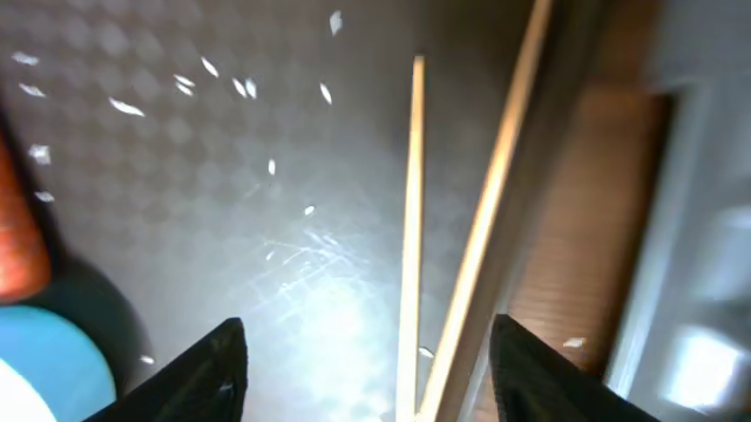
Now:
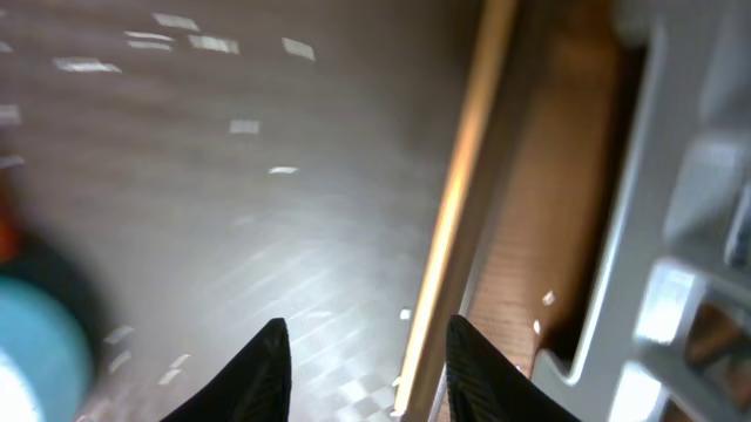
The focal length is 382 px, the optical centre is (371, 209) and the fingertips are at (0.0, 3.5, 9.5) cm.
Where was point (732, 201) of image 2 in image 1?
out of view
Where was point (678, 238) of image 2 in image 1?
[708, 306]
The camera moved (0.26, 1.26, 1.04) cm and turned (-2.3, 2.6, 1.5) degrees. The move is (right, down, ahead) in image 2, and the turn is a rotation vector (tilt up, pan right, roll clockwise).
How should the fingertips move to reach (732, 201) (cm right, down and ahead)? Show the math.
Same point in image 1: out of view, so can't triangulate
Estimated depth ≈ 11.2 cm
Right of the camera = (x - centre x) × depth / focal length = (732 - 371) × 11.2 / 382 = 10.6 cm
Down from the camera = (y - centre y) × depth / focal length = (201 - 209) × 11.2 / 382 = -0.2 cm
Offset = (right, down, depth) - fingertips = (10.6, -0.2, 11.2) - (0.0, 3.5, 9.5) = (10.6, -3.7, 1.7) cm
Between the fingers? no
